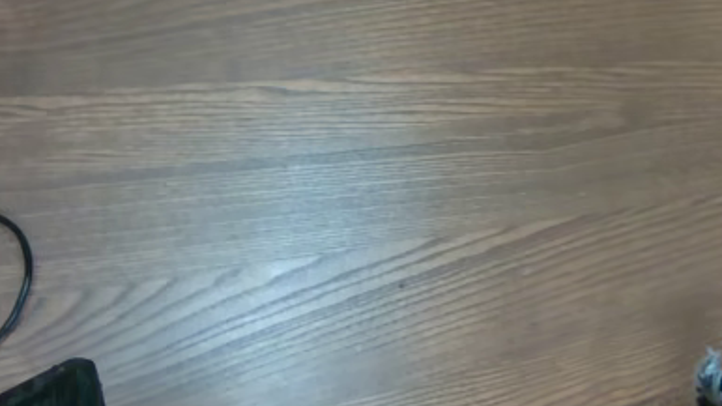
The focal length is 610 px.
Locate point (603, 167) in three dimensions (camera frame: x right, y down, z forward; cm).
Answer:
(25.4, -3.7, 61.6)

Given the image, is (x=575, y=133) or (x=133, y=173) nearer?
(x=133, y=173)

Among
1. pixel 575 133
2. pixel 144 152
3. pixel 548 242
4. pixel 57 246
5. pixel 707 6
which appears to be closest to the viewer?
pixel 57 246

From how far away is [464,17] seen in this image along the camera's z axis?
24.60 inches

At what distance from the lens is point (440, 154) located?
0.575 m

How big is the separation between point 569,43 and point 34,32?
0.517m

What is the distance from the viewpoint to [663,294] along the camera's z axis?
593 millimetres

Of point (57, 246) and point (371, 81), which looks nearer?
point (57, 246)

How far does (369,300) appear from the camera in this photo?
521 millimetres

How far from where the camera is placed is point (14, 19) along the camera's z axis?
1.687 feet

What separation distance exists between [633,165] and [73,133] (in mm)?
535

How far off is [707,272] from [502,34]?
1.089 feet

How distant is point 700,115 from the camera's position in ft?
2.197

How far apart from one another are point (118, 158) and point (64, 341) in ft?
0.477

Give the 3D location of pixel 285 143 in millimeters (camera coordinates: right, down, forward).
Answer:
(-65, -53, 541)

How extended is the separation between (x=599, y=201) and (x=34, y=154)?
0.511m

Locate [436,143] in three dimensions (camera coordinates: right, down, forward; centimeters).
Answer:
(7.3, -5.7, 57.7)

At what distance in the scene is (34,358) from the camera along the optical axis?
454 millimetres

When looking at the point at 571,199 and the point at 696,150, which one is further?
the point at 696,150

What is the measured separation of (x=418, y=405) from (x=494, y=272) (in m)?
0.137

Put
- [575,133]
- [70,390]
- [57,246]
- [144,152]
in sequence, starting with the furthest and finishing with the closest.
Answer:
[575,133] → [144,152] → [57,246] → [70,390]

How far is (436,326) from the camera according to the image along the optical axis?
529mm

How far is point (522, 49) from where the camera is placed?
24.91 inches
